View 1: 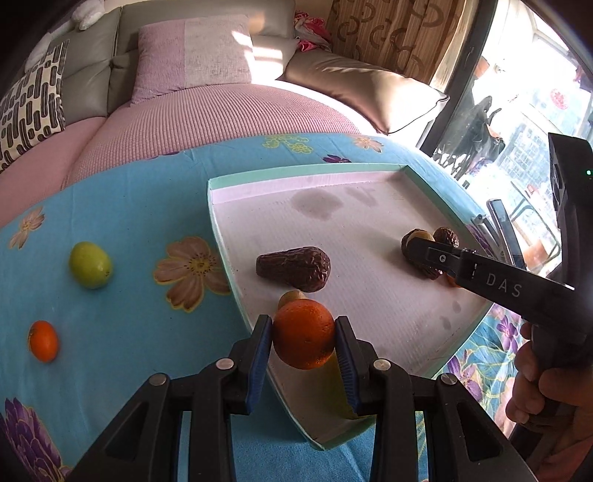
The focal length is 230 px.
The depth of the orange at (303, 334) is 10.9 centimetres.
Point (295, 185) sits 24.9 centimetres from the camera.
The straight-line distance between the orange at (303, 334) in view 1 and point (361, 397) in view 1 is 4.8 centimetres.
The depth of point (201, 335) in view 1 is 14.6 centimetres.
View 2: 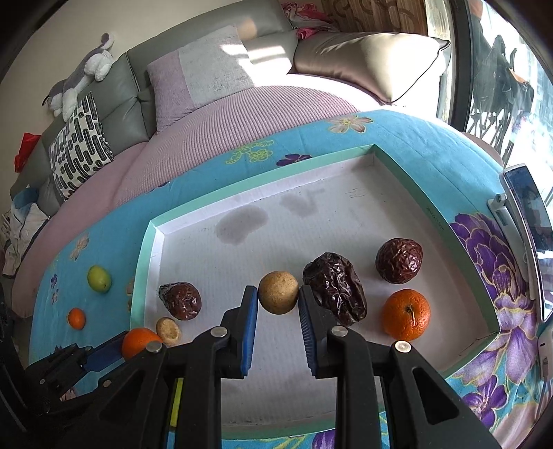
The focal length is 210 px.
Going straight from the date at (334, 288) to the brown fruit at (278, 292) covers 4.3 centimetres.
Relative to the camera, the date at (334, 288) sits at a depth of 13.6 centimetres.
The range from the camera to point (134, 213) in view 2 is 31.9 centimetres.
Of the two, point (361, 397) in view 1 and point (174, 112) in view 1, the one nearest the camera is point (361, 397) in view 1.
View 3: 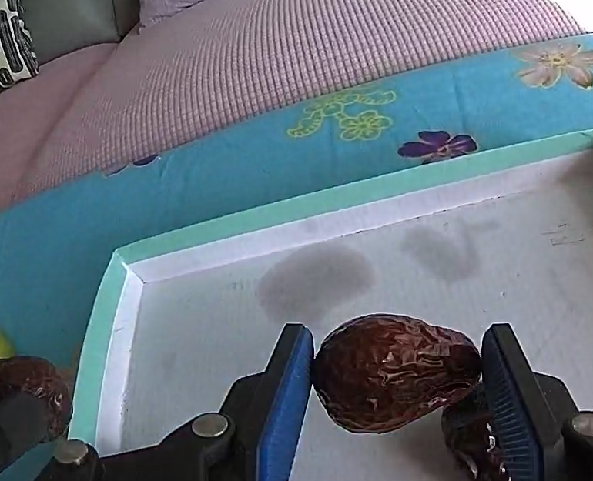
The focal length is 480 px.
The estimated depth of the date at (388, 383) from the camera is 11.0 centimetres.
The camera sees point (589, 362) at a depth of 16.3 centimetres.
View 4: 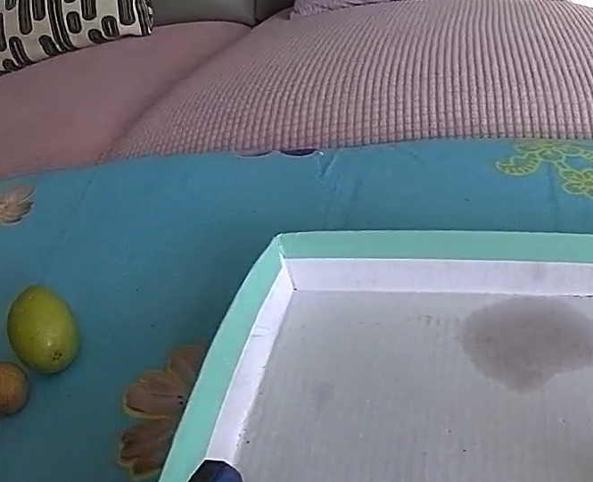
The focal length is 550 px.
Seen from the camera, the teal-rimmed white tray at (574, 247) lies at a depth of 20.7 centimetres.
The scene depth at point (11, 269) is 34.8 centimetres.
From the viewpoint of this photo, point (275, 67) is 53.7 centimetres away.
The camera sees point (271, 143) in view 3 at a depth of 34.0 centimetres.
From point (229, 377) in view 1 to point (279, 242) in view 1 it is 14.4 centimetres.
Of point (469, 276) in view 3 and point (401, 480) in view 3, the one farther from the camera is point (469, 276) in view 3.
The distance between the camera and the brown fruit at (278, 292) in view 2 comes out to 11.5 centimetres.
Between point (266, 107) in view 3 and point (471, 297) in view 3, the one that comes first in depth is point (471, 297) in view 3.
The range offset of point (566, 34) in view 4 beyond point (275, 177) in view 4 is 12.3 centimetres.
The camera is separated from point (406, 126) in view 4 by 40.0 centimetres.
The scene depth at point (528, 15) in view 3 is 38.2 centimetres.
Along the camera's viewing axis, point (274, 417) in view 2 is 11.5 centimetres out.
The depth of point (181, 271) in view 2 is 21.4 centimetres.
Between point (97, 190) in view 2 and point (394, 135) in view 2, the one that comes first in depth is point (394, 135) in view 2.
